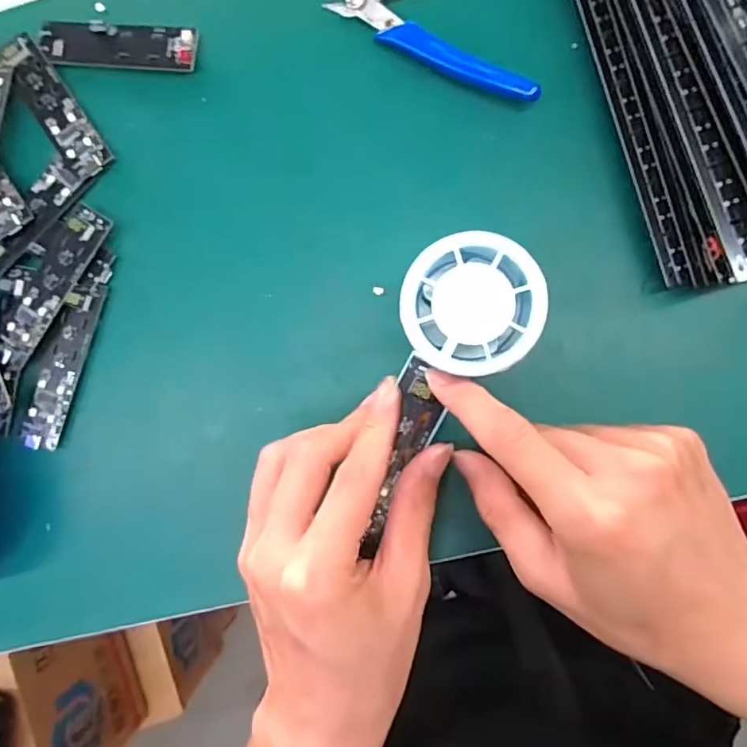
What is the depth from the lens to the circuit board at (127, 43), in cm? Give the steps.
Opposite edges: (37, 41), (197, 52)
Real size across the line of sight: about 8.7 cm
Size in pixels = sqrt((197 - 37)^2 + (52 - 41)^2) = 160 px
Focal length: about 550 px
Depth = focal length * real size / size in pixels = 550 * 8.7 / 160 = 29.9 cm
